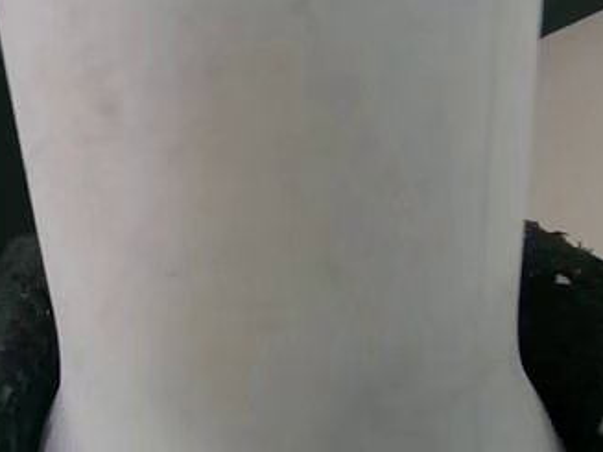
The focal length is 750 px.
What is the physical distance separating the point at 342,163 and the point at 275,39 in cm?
1.0

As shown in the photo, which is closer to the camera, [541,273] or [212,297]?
[212,297]

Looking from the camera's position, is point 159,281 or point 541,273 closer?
point 159,281

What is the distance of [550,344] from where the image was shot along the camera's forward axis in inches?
2.86

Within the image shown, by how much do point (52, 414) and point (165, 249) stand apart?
2.3 centimetres

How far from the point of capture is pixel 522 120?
6.3 centimetres

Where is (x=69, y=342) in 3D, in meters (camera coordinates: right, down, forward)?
(-0.019, 0.010, 0.062)

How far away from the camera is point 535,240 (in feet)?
0.26

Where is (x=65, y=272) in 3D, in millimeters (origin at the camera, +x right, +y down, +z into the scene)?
(-19, 4, 59)

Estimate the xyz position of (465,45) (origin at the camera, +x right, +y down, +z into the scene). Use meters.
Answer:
(0.012, -0.014, 0.059)

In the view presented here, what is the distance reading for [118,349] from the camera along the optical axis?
0.188 ft

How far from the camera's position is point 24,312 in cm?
7.0

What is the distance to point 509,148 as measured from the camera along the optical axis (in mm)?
62

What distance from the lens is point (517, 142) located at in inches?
2.46

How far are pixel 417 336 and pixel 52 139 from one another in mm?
32

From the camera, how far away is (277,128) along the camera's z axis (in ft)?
0.18

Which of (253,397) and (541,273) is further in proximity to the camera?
(541,273)

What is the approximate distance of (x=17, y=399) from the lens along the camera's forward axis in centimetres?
6.4

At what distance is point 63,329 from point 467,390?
1.30 inches
